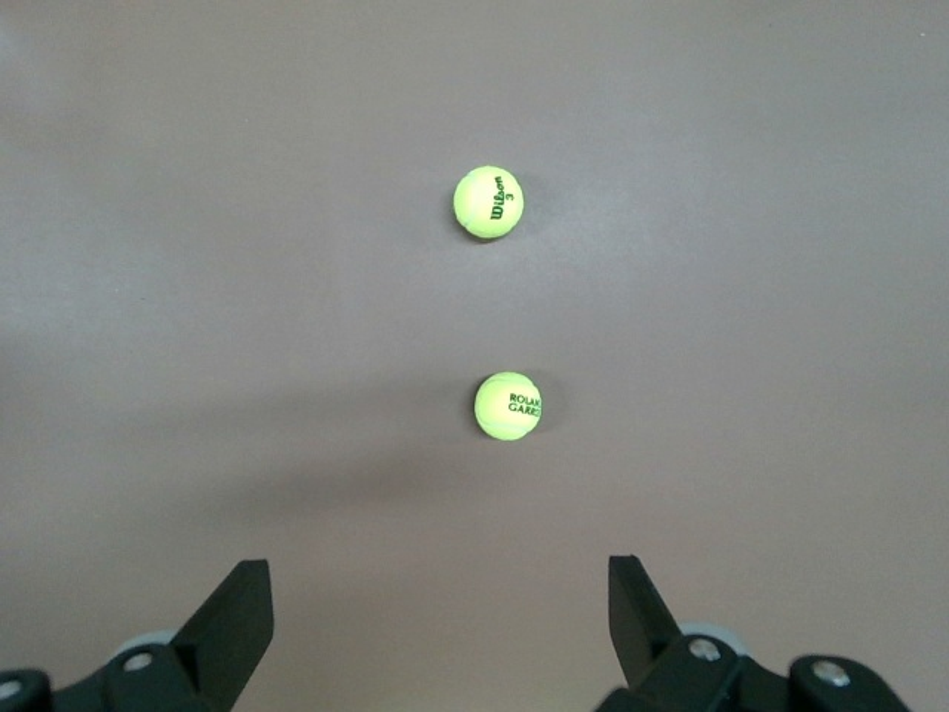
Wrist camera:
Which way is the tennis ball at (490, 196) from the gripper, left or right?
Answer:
Pretty sure it's right.
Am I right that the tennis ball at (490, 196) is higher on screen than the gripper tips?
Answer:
Yes.
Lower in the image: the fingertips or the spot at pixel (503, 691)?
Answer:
The spot at pixel (503, 691) is lower in the image.
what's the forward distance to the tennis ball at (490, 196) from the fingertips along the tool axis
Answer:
The tennis ball at (490, 196): 0.396 m.
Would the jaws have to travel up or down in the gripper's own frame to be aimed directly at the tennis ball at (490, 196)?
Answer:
Move up.
